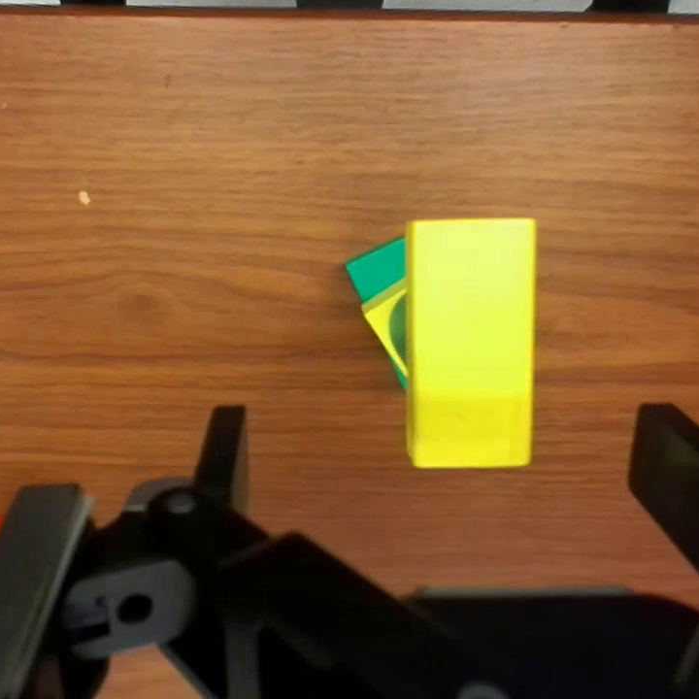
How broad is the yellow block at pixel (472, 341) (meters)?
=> 0.031 meters
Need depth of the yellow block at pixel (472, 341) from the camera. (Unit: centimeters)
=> 17.7 centimeters
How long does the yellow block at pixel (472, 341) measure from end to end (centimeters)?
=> 6.2 centimeters
